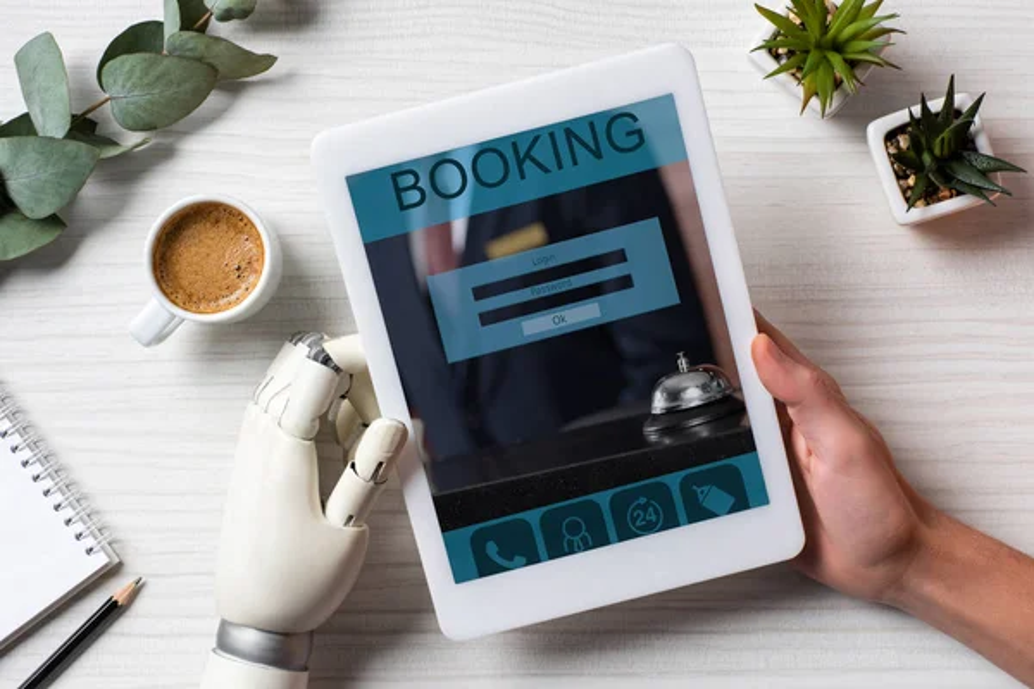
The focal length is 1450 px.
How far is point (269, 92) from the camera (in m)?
0.743
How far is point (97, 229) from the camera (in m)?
0.748
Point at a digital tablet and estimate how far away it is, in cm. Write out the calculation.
Position in the image: (560, 340)
Edge pixels: (498, 92), (628, 598)
Span in the image = sqrt((628 - 498)^2 + (598 - 92)^2) = 522 px
Physical span ≈ 24.3 cm
Distance = focal length * physical span / span in the image = 1450 * 24.3 / 522 = 67.5 cm
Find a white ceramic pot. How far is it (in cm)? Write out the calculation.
Position in the image: (791, 80)
Edge pixels: (748, 55), (852, 93)
Span in the image = sqrt((852 - 748)^2 + (93 - 55)^2) = 111 px
Physical span ≈ 5.5 cm
Distance = focal length * physical span / span in the image = 1450 * 5.5 / 111 = 71.8 cm
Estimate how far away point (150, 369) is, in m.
0.746
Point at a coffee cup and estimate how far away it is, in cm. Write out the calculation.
Position in the image: (205, 266)
Edge pixels: (131, 333), (261, 219)
Span in the image = sqrt((261 - 131)^2 + (333 - 219)^2) = 173 px
Physical span ≈ 8.4 cm
Distance = focal length * physical span / span in the image = 1450 * 8.4 / 173 = 70.4 cm
